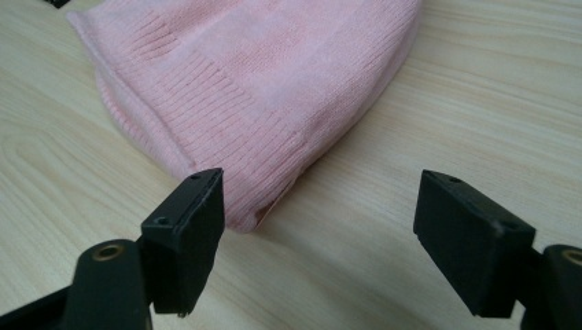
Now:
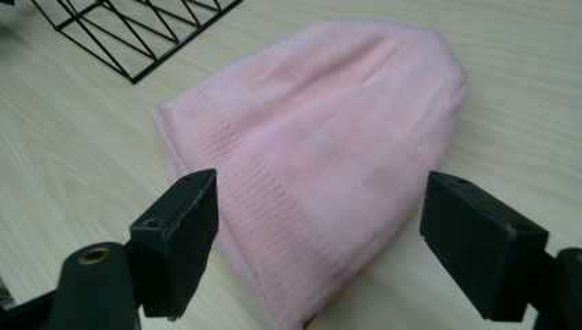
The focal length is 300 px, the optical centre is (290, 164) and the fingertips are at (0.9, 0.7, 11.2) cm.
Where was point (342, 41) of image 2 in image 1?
out of view
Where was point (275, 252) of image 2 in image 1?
[218, 140]
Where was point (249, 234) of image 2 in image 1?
[188, 127]
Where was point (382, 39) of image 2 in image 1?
out of view
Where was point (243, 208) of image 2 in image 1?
[182, 102]
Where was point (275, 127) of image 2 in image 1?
[218, 15]
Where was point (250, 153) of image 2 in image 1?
[189, 46]
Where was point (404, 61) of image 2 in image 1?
out of view
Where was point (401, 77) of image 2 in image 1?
out of view
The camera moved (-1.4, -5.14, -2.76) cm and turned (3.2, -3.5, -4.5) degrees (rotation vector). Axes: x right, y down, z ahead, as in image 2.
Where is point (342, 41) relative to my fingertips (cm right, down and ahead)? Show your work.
In image 1: out of view, so can't triangulate
Depth by eye ≈ 22.0 cm
Right of the camera = (x - centre x) × depth / focal length = (342 - 290) × 22.0 / 300 = 3.8 cm
Down from the camera = (y - centre y) × depth / focal length = (41 - 164) × 22.0 / 300 = -9.0 cm
From the fingertips = (right, down, depth) - fingertips = (3.8, -9.0, 22.0) - (0.9, 0.7, 11.2) = (2.9, -9.7, 10.8) cm
Would closing now pinch that exact spot? no
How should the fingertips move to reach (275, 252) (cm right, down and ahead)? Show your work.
In image 1: (218, 140)
Lens distortion: small
Without the rotation = (218, 140) rotated by (-3.2, 3.5, 4.5) degrees = (239, 152)
Shift in y = 152 - 252 = -100 px
Pixels from centre = 152 - 164 = -12 px
Depth = (focal length × move down - pixels from centre × move ahead) / shift = (300 × (-5.14) - (-12) × (-2.76)) / (-100) = (-1542 - 33.12) / (-100) = -1575.12 / (-100) = 15.8 cm
Right of the camera = (x - centre x) × depth / focal length = (275 - 290) × 15.8 / 300 = -0.8 cm
Down from the camera = (y - centre y) × depth / focal length = (252 - 164) × 15.8 / 300 = 4.6 cm
From the fingertips = (right, down, depth) - fingertips = (-0.8, 4.6, 15.8) - (0.9, 0.7, 11.2) = (-1.7, 3.9, 4.6) cm
Would closing now pinch that exact spot? no
